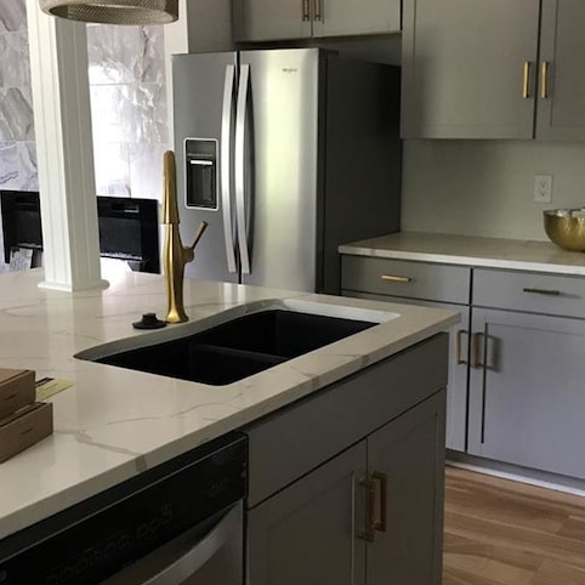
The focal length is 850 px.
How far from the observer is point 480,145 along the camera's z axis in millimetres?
3784

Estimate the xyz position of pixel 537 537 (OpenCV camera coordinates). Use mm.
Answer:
(850, 850, 2939)

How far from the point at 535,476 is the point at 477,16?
1.84 m

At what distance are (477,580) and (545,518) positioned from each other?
1.78ft

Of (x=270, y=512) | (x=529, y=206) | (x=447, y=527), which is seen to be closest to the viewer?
(x=270, y=512)

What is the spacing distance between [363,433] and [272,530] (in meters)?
0.35

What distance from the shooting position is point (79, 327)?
206 cm

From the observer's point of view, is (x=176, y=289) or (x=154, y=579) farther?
(x=176, y=289)

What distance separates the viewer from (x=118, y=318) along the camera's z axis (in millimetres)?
2152

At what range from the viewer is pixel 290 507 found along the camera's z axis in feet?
5.41

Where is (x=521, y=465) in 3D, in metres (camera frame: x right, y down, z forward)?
(0.90, 0.68, 3.34)

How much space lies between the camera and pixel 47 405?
1342 mm

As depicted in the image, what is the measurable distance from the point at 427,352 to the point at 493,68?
170 cm

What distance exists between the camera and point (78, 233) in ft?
8.16

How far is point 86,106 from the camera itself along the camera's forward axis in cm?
249

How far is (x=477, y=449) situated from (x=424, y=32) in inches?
67.7

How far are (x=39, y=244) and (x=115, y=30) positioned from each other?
1280 mm

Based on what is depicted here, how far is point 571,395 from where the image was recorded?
10.4 feet

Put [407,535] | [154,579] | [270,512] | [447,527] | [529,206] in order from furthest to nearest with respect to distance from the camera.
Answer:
1. [529,206]
2. [447,527]
3. [407,535]
4. [270,512]
5. [154,579]

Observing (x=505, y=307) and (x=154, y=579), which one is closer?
(x=154, y=579)

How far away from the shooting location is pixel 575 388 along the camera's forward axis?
3.16 metres

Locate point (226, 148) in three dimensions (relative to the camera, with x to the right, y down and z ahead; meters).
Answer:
(-0.28, -0.61, 3.63)
